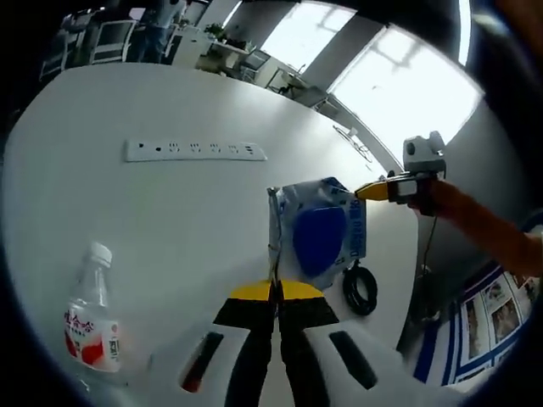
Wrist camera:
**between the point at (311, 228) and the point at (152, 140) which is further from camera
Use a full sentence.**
From the camera's viewpoint, the farther of the point at (311, 228) and the point at (152, 140) is the point at (152, 140).

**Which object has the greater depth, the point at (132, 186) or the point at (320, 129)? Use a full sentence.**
As for the point at (132, 186) and the point at (320, 129), the farther away is the point at (320, 129).

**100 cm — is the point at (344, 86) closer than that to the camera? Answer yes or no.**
no

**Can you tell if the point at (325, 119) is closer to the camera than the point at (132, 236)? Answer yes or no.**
no

